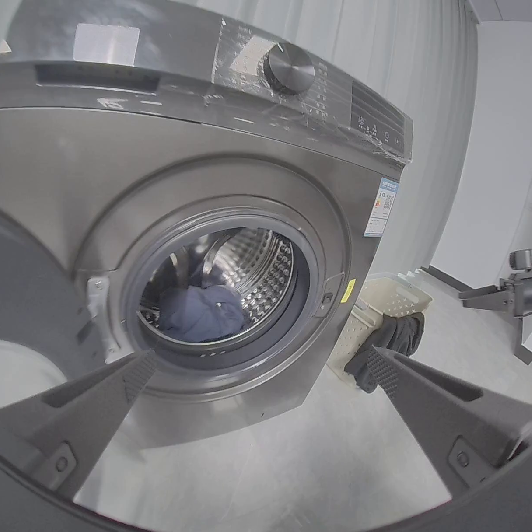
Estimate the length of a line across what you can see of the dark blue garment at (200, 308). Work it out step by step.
Actual size: about 11.9 cm
Edges: (200, 287), (202, 342)
Apparent size = sqrt((202 - 200)^2 + (342 - 287)^2) = 55 px
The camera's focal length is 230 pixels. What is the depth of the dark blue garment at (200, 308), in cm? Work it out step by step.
Depth = focal length * actual size / apparent size = 230 * 11.9 / 55 = 49.8 cm
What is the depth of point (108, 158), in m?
0.189
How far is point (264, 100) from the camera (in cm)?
22.2
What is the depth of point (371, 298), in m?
0.955
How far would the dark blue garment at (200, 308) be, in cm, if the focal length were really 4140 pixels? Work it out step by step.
Depth = focal length * actual size / apparent size = 4140 * 11.9 / 55 = 895.7 cm
